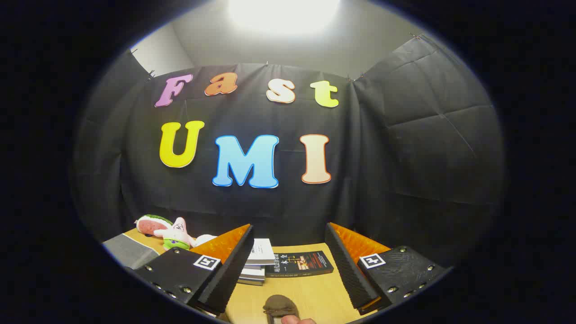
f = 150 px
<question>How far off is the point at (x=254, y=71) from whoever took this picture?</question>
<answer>77.2 cm, roughly.</answer>
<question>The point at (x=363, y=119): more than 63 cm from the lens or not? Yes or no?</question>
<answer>yes</answer>
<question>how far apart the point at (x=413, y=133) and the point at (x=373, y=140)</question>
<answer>My estimate is 27.1 cm.</answer>
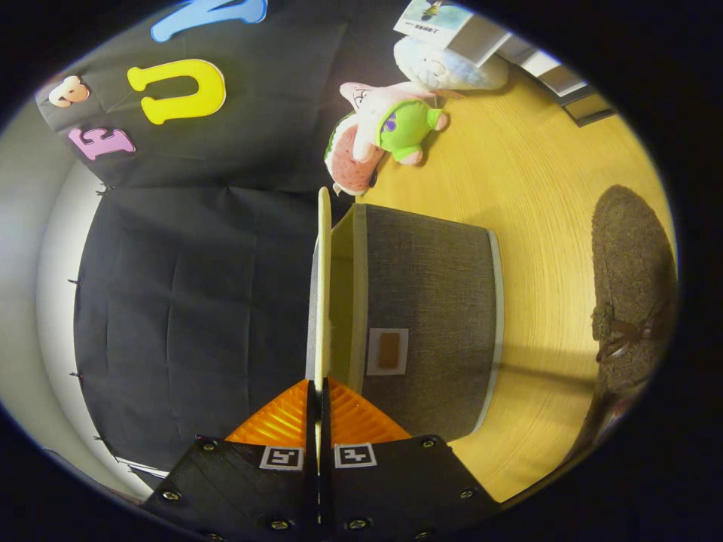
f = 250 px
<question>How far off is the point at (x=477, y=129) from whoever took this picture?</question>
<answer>26.1 cm, roughly.</answer>
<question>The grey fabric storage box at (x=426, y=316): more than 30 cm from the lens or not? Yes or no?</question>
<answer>no</answer>
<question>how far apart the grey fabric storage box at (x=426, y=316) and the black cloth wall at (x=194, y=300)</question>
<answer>My estimate is 98.1 cm.</answer>
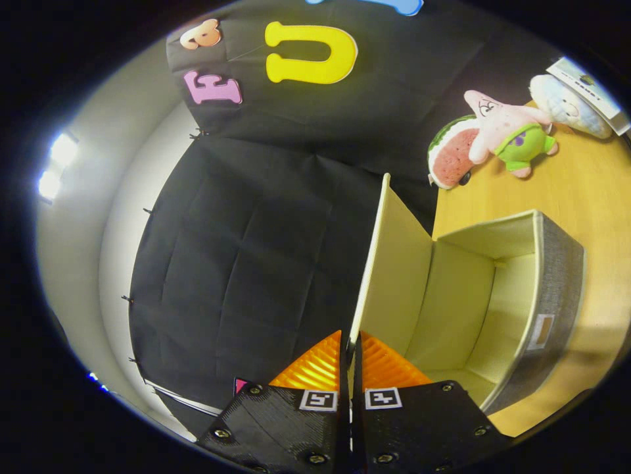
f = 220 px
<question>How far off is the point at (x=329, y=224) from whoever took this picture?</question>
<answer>99.3 cm, roughly.</answer>
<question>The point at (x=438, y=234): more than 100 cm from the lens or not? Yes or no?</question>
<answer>no</answer>
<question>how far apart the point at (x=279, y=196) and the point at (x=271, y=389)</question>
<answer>My estimate is 100.8 cm.</answer>
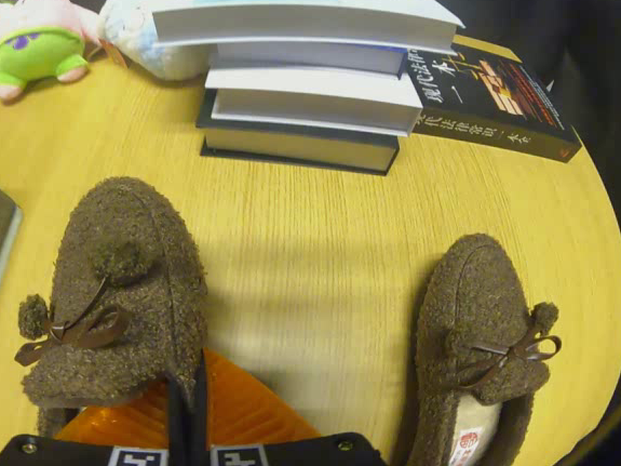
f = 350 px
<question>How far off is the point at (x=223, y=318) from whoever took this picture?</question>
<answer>23.2 cm, roughly.</answer>
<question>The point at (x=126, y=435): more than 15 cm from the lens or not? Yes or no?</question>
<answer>no</answer>
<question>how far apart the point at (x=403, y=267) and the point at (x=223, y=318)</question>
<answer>My estimate is 14.2 cm.</answer>
